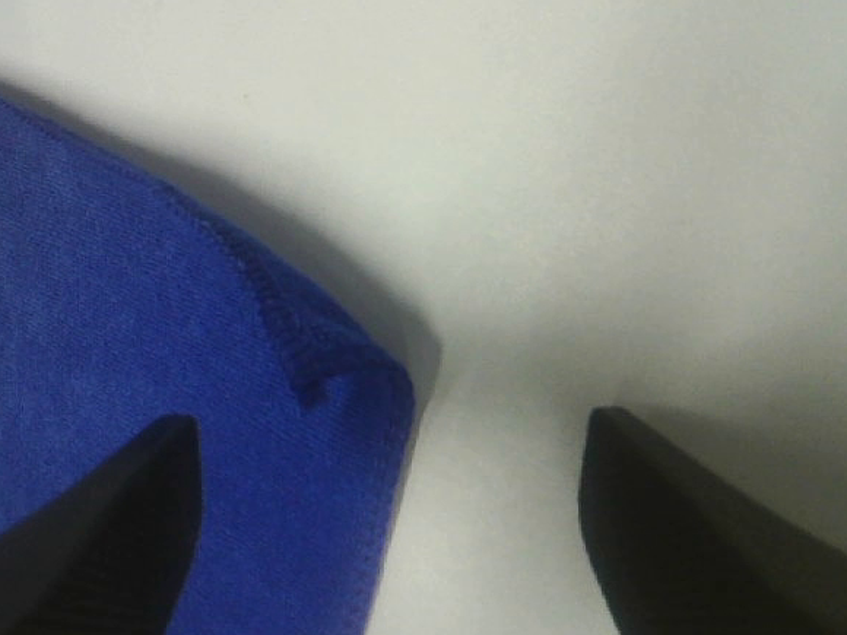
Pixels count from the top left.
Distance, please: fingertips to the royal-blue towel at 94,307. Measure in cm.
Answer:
10.7 cm
